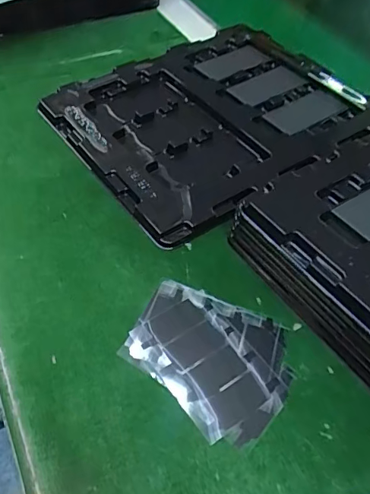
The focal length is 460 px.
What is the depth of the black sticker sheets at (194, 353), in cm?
29.2
